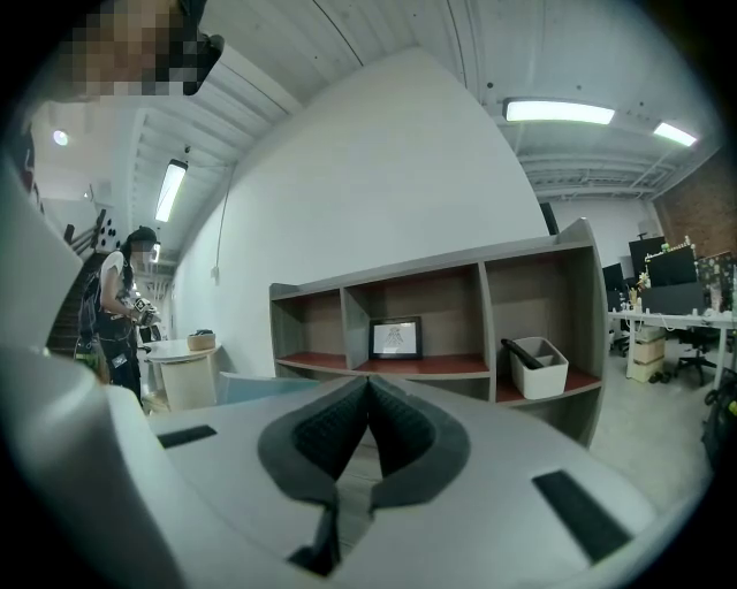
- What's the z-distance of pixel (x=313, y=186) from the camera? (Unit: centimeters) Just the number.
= 68.8
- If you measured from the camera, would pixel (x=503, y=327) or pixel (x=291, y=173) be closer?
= pixel (x=503, y=327)
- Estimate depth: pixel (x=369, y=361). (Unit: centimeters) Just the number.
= 44.9
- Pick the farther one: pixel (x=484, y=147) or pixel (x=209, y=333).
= pixel (x=209, y=333)
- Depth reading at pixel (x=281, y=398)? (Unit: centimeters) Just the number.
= 7.1
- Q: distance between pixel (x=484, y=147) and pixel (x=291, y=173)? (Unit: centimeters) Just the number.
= 88.8
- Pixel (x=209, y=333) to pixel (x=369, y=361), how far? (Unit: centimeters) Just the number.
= 103.6
